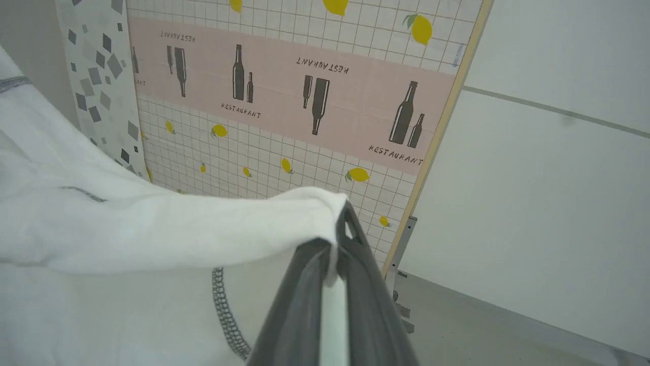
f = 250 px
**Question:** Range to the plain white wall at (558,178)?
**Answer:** 77.1 cm

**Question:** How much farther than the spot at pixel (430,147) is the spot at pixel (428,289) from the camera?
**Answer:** 35.4 cm

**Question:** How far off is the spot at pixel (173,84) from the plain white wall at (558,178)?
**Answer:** 141.7 cm

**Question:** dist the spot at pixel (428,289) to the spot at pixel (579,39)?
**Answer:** 101.0 cm

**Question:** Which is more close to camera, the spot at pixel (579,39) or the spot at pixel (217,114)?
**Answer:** the spot at pixel (579,39)

